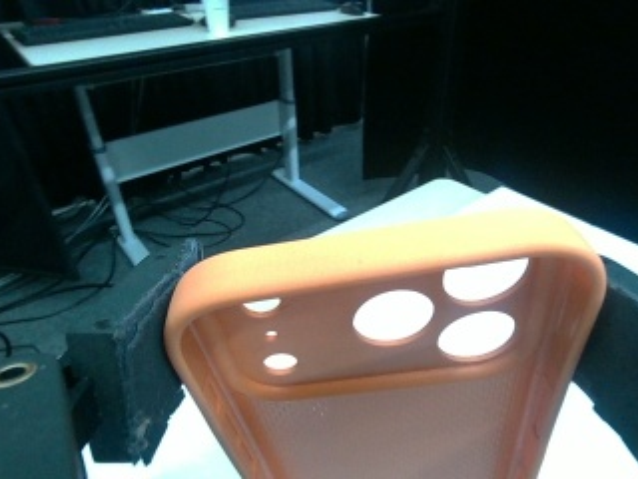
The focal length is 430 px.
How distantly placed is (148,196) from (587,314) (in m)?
1.991

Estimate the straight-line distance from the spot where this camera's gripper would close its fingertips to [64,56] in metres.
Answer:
1.067

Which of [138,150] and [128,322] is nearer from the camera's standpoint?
[128,322]

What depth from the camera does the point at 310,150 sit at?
2245mm

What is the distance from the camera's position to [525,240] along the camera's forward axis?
64 millimetres

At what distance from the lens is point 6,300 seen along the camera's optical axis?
1.410 meters

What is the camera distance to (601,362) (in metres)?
0.076

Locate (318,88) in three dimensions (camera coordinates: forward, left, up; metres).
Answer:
(2.221, 0.002, 0.772)

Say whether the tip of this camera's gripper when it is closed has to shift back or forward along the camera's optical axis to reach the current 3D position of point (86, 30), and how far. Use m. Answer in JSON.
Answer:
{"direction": "forward", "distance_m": 0.960}

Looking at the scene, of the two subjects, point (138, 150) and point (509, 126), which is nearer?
point (509, 126)

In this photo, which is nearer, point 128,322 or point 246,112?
point 128,322

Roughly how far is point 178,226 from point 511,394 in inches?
67.99

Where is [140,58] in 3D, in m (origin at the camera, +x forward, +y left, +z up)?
(0.857, 0.348, 0.353)

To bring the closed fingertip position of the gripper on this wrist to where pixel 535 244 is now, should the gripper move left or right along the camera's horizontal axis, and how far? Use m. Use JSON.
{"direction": "right", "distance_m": 0.019}

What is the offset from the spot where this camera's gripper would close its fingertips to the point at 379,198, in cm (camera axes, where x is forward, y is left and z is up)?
(175.7, -25.1, 18.4)

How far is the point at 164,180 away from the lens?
1.978 m

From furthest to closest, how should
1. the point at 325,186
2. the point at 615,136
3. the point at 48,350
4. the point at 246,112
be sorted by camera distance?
the point at 325,186 > the point at 246,112 > the point at 48,350 > the point at 615,136

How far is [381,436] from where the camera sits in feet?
0.330

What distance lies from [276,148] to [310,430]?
7.262ft

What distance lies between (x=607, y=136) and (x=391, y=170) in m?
0.779

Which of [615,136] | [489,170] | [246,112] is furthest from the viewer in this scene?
[246,112]

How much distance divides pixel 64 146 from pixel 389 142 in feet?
4.017

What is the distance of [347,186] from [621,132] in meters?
1.109

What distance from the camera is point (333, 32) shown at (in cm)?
109.3

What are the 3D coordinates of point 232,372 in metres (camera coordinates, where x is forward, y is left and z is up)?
(0.086, 0.017, -0.026)

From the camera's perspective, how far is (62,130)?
1.621 metres

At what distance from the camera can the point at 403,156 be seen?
1667 millimetres
